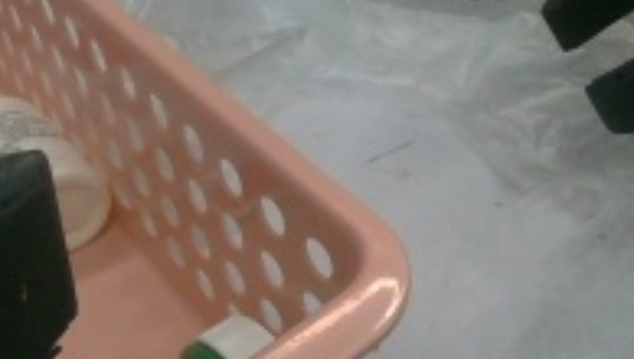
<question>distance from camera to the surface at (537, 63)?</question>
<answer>roughly 31.2cm</answer>
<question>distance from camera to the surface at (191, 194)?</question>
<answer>roughly 17.6cm</answer>
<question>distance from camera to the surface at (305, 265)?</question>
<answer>roughly 14.3cm</answer>
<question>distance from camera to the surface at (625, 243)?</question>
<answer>roughly 23.2cm</answer>
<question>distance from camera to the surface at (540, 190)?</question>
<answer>roughly 25.1cm</answer>
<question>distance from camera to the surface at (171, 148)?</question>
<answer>roughly 17.5cm</answer>
